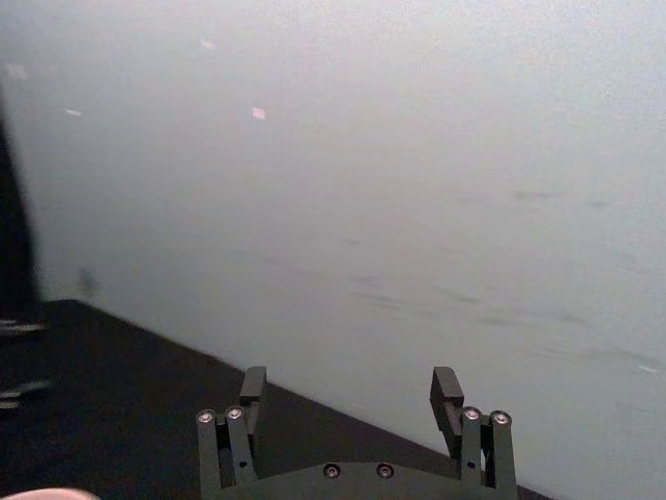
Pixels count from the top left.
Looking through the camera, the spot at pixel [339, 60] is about forty-one centimetres away.
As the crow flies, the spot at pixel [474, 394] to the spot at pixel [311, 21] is forty-two centimetres.
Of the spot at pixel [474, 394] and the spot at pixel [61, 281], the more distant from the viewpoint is the spot at pixel [61, 281].
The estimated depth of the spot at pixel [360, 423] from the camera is forty-eight centimetres.
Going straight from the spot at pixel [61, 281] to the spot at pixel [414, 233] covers eighty-two centimetres.
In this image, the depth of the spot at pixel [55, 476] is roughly forty-one centimetres.
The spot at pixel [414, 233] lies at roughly forty-one centimetres from the camera.
